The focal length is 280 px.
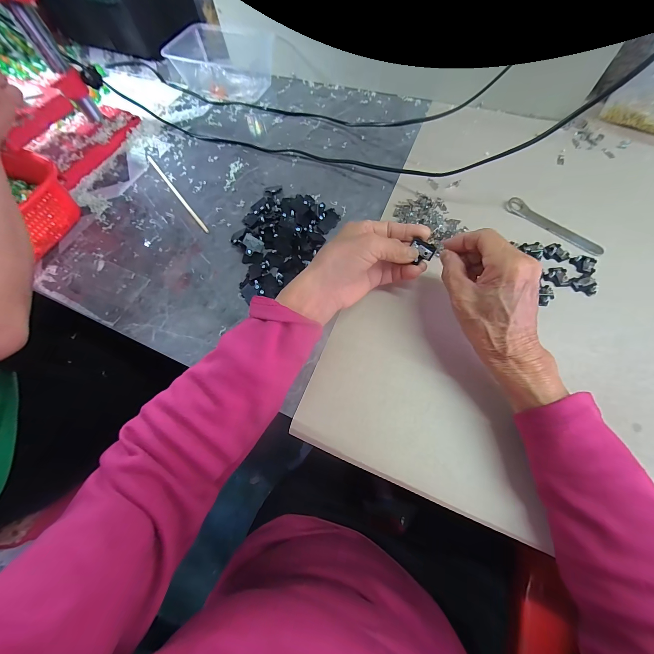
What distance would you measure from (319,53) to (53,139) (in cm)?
44.2

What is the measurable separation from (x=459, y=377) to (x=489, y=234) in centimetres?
13.2

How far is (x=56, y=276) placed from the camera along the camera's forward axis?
34.5 centimetres

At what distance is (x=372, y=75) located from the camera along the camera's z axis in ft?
1.525

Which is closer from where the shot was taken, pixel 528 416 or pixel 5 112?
pixel 528 416

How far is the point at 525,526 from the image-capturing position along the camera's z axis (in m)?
0.219

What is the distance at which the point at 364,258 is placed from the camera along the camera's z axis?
0.795 feet

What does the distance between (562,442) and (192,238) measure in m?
0.423

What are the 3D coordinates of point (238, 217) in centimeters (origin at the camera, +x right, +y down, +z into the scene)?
(-11.8, -14.7, 37.3)

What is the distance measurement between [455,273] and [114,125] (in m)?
0.564

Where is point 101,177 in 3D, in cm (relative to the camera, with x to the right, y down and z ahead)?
(-33.7, -22.5, 41.7)

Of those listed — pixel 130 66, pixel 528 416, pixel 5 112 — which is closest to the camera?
pixel 528 416

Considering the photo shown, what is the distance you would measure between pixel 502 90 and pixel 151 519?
0.687 m

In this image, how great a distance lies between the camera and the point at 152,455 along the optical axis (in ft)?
0.693

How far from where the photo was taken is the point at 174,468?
0.220 meters

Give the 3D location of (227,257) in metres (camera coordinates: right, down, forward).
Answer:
(-0.123, -0.087, 0.344)

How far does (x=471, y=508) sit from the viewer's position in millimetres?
230

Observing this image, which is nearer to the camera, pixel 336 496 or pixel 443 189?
pixel 443 189

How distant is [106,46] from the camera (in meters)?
0.561

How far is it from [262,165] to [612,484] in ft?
1.630

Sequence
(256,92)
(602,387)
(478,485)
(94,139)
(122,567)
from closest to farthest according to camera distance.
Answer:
(122,567) < (478,485) < (602,387) < (94,139) < (256,92)

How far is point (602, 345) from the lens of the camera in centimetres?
27.4

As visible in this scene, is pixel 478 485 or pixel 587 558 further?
pixel 478 485
